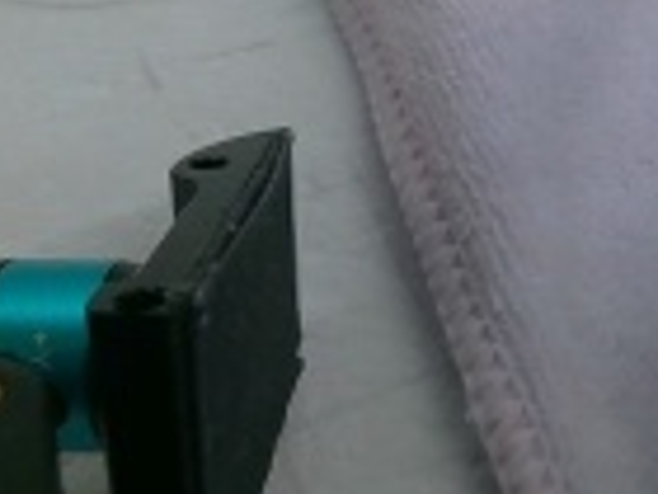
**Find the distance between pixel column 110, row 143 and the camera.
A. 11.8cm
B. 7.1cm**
A

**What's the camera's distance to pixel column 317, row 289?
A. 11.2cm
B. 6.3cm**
A

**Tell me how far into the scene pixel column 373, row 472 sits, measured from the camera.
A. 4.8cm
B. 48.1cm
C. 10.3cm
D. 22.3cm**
C

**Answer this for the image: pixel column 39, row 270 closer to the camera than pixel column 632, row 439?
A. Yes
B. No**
A

